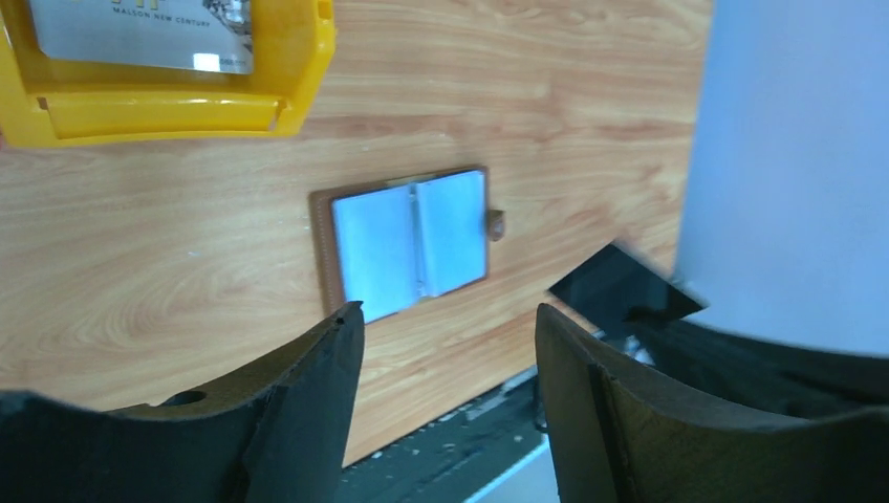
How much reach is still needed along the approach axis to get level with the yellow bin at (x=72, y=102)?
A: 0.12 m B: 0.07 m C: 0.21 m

B

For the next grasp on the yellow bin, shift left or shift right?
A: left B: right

A

